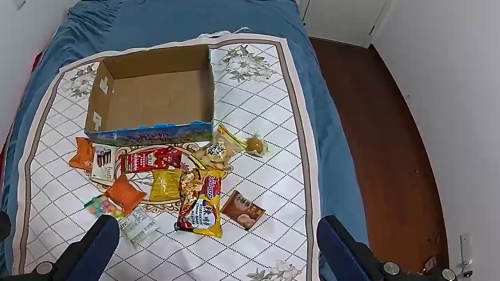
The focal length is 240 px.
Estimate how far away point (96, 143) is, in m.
0.516
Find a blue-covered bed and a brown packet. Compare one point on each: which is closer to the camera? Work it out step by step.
Blue-covered bed: at (181, 14), depth ≈ 111.9 cm
Brown packet: at (242, 209), depth ≈ 46.9 cm
Comparison: 46.9 < 111.9
Answer: brown packet
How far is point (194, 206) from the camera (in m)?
0.472
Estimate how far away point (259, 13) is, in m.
1.115
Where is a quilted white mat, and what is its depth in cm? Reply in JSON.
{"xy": [188, 272], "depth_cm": 42.2}
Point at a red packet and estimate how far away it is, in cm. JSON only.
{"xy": [150, 161], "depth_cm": 52.4}
